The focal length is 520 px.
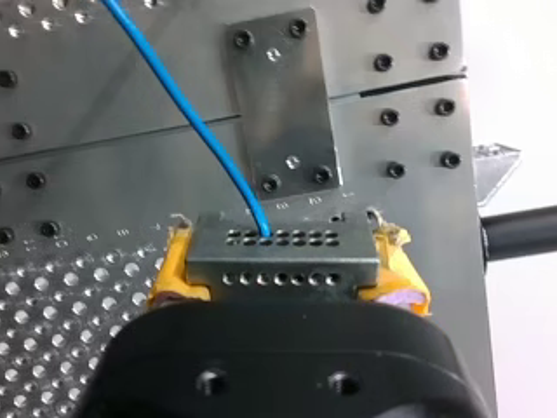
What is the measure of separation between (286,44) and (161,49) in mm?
76

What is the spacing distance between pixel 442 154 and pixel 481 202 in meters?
0.042

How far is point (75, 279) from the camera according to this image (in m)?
0.336

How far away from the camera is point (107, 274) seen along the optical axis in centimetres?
33.3

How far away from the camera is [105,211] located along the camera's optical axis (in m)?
0.324

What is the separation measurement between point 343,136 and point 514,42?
0.116m

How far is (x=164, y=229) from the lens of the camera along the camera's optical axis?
32.4cm

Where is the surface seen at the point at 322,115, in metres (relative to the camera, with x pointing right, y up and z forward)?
(0.026, 0.055, 0.311)

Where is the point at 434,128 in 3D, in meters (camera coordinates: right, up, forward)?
(0.093, 0.048, 0.313)

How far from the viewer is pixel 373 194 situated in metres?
0.327

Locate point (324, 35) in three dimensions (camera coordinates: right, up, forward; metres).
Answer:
(0.027, 0.101, 0.309)

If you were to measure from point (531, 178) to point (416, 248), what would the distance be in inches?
3.44

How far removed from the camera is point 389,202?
328 millimetres

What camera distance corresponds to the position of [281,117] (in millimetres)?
310

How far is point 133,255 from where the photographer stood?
32.9cm

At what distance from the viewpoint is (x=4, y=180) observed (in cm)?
32.5

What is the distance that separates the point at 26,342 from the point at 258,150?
200 millimetres

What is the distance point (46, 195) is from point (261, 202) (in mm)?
133
